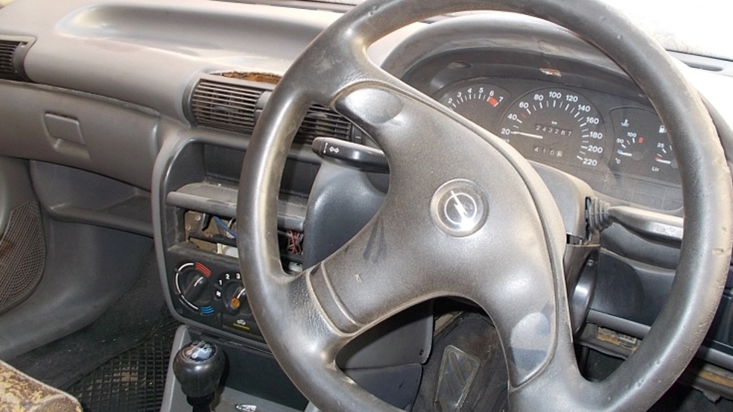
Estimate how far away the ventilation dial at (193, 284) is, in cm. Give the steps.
Opposite edges: (194, 262), (194, 310)
Real size ≈ 6.3 cm
Size in pixels = 310 - 262 = 48 px
Focal length ≈ 680 px
Depth = focal length · real size / size in pixels = 680 · 6.3 / 48 = 89.2 cm
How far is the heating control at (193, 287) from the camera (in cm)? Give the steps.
Opposite edges: (193, 262), (193, 310)
Real size ≈ 6.3 cm
Size in pixels = 310 - 262 = 48 px
Depth = focal length · real size / size in pixels = 680 · 6.3 / 48 = 89.2 cm
